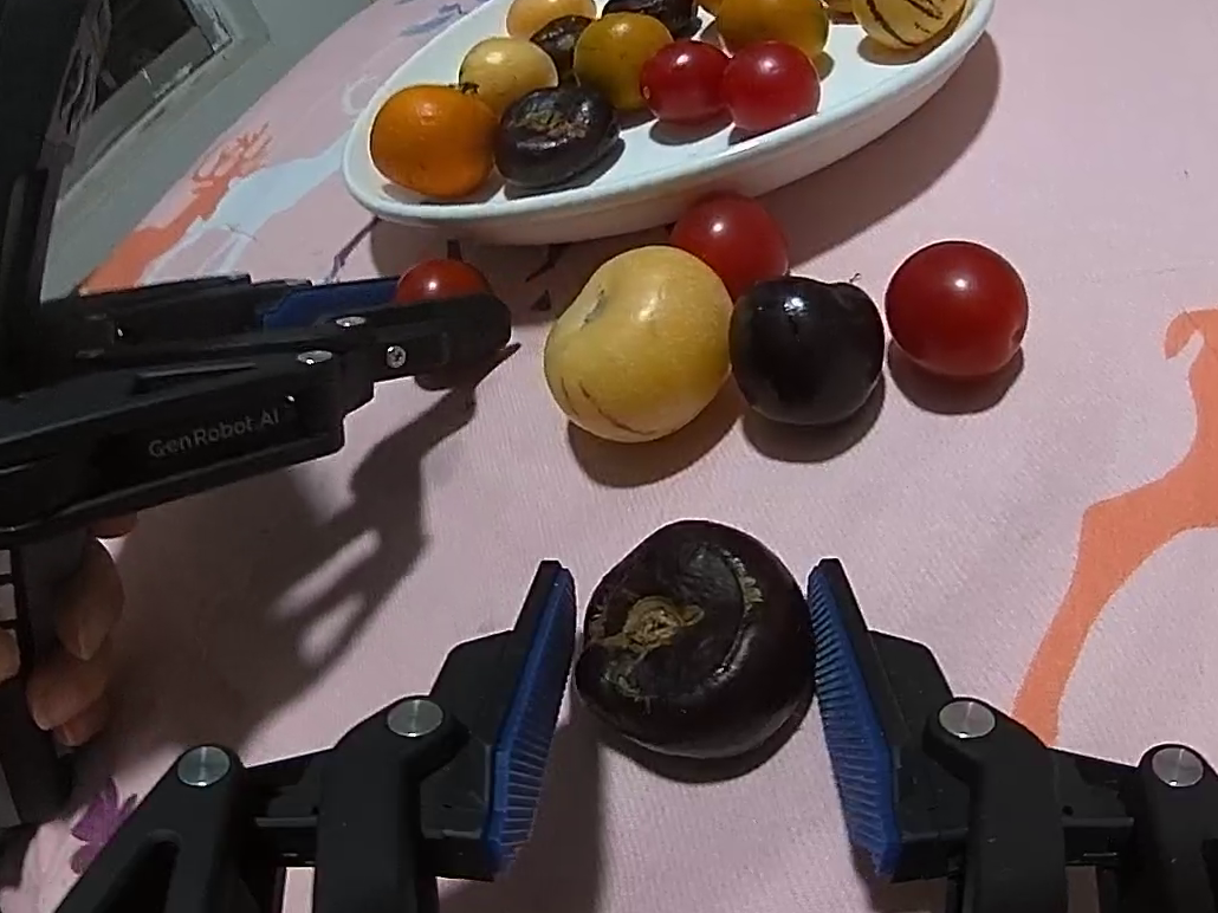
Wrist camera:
**Question:** If this picture were rotated 90 degrees clockwise, which of the dark wrinkled fruit at (695, 640) or the yellow fruit at (636, 357) would be further left?
A. the dark wrinkled fruit
B. the yellow fruit
**Answer:** A

**Question:** Sorting by position in the frame with the highest in the image listed first, which of the yellow fruit at (636, 357) or the dark wrinkled fruit at (695, 640) comes first?
A. the dark wrinkled fruit
B. the yellow fruit
**Answer:** B

